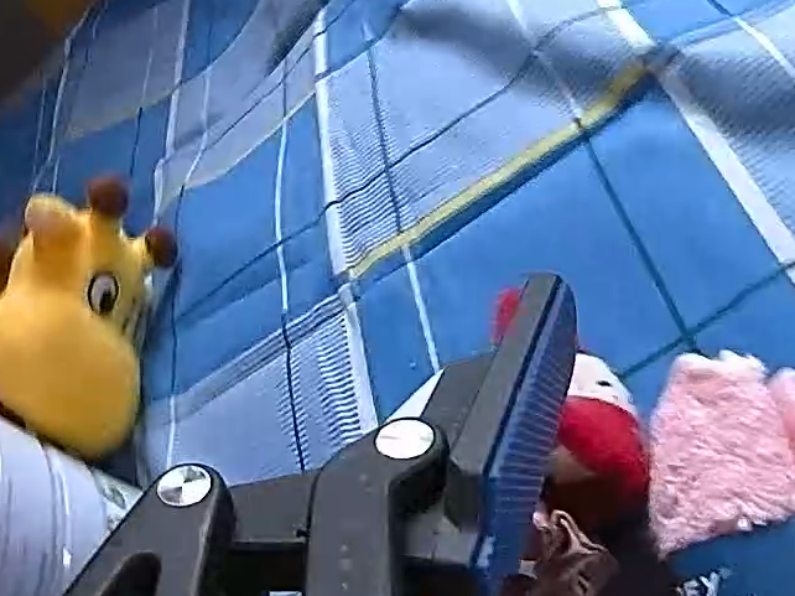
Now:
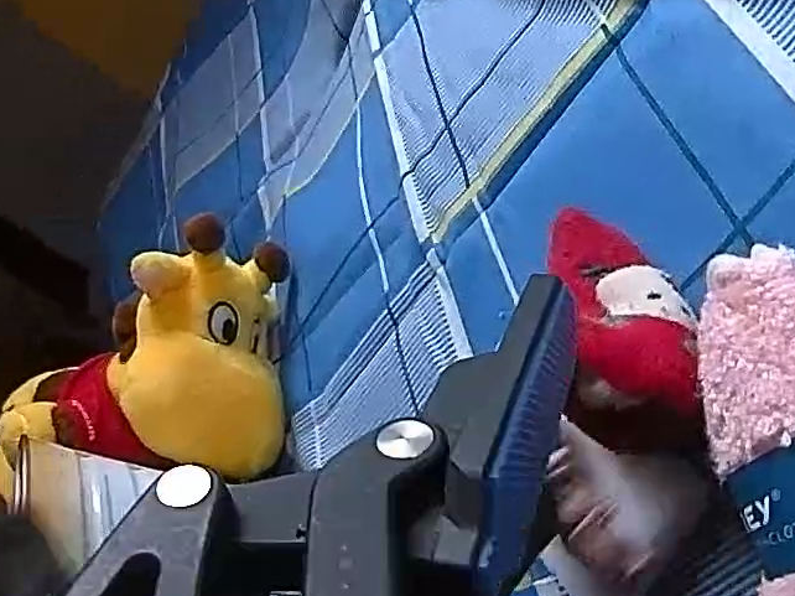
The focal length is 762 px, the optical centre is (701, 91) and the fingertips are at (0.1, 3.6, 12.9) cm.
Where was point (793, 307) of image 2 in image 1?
[763, 411]
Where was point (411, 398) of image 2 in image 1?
[295, 423]
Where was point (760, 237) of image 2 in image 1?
[716, 346]
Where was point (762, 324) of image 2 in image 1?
[731, 419]
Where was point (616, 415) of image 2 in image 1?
[555, 487]
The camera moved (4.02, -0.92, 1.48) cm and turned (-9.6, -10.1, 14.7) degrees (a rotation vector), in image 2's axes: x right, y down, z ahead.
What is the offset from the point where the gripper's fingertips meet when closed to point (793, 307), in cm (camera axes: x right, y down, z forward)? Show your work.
Match in image 1: (763, 411)
Lens distortion: significant, but it mostly cancels in the depth
Corrected for the turn = (763, 411) rotated by (9.6, 10.1, -14.7) degrees = (957, 237)
Shift in x = 957 − 793 = 164 px
Pixels from centre = 957 − 701 = 256 px
Depth = (focal length × move right − pixels from centre × move ahead) ÷ shift = (762 × 4.02 − 256 × 1.48) ÷ 164 = (3063.24 − 378.88) ÷ 164 = 2684.36 ÷ 164 = 16.4 cm
Right of the camera ≈ 2.0 cm
Down from the camera ≈ 4.8 cm
From the fingertips = (right, down, depth) − fingertips = (2.0, 4.8, 16.4) − (0.1, 3.6, 12.9) = (1.9, 1.2, 3.5) cm
Between the fingers? no
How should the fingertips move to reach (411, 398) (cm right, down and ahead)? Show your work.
Match in image 1: (295, 423)
Lens distortion: too large to triangulate
Depth by eye ≈ 29.8 cm
Right of the camera ≈ -12.7 cm
Down from the camera ≈ 13.5 cm
From the fingertips = (right, down, depth) − fingertips = (-12.7, 13.5, 29.8) − (0.1, 3.6, 12.9) = (-12.8, 9.9, 16.9) cm
Between the fingers? no
